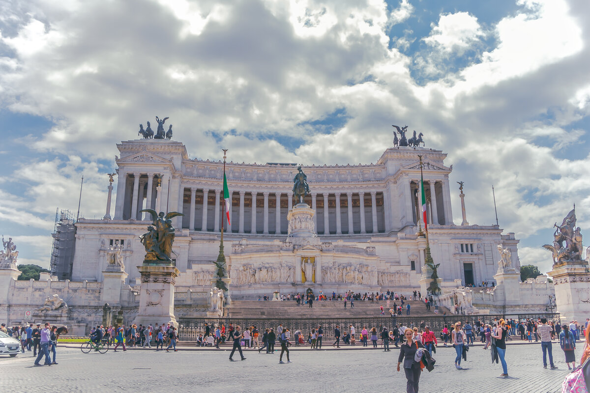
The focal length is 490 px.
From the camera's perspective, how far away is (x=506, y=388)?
13.1 meters

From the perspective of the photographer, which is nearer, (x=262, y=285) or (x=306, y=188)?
(x=262, y=285)

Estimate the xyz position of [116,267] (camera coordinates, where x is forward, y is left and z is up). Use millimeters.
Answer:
(43719, 15872, -6371)

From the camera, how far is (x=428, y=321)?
33.4 m

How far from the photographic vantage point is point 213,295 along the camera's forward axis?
3903 cm

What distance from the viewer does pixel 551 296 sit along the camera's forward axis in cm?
4709

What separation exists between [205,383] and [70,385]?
365 centimetres

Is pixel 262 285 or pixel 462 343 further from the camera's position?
pixel 262 285

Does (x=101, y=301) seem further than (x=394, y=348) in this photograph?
Yes

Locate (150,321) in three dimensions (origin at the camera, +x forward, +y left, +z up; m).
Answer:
(26.75, 7.89, -6.79)

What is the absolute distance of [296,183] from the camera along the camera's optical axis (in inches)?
2645

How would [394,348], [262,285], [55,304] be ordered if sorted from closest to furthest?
[394,348] → [55,304] → [262,285]

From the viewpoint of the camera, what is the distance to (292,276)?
57.2 m

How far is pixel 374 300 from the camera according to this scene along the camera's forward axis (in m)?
47.6

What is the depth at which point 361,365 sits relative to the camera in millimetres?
19469

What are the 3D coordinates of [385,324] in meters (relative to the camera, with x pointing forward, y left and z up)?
(33.78, -6.21, -8.85)

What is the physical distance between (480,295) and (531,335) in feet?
42.2

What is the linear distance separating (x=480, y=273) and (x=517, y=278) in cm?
2700

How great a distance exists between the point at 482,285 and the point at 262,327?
47422mm

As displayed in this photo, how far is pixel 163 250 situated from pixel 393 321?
15752 mm

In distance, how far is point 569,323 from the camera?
31062 millimetres

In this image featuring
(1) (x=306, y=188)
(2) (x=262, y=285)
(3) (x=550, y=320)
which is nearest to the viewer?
(3) (x=550, y=320)

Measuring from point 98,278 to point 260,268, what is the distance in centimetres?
2629
